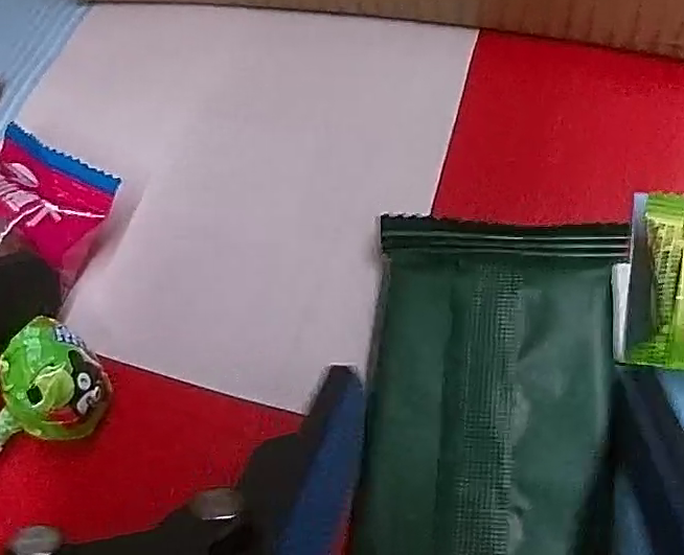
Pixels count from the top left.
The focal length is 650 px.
Find the depth of the spot at pixel 428,67. In cm, please. Just the number.
17.0
Any idea how far the dark green packet at 486,430 is from the spot at pixel 652,136, in cm? Just the number.
8.9
From the camera's point of view, is the dark green packet at 486,430 more than 9 cm away? Answer yes or no.
yes
Order the spot at pixel 673,305 and the spot at pixel 598,37 by distance to the camera: which is closest?
spot at pixel 673,305
which of the spot at pixel 652,136 and the spot at pixel 589,506 does the camera see from farther away
spot at pixel 652,136
I'm checking: the spot at pixel 445,245 further than 30 cm from the camera? Answer yes or no.
no
